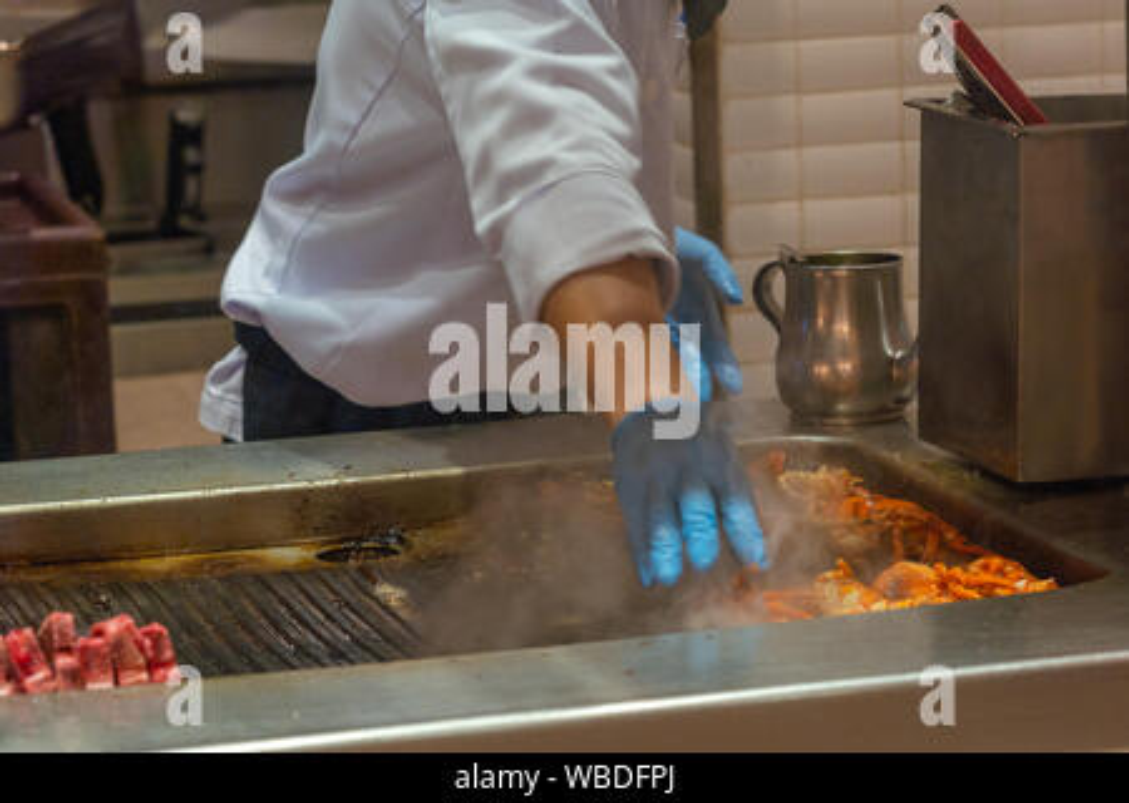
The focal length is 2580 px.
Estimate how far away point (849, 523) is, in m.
2.916
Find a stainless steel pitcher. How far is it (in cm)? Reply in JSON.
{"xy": [841, 337], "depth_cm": 315.9}
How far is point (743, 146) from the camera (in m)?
4.079
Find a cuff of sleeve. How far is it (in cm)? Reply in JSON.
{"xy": [580, 237], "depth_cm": 260.0}
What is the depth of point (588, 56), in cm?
271.7
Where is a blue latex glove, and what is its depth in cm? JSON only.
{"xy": [683, 498], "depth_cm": 269.6}
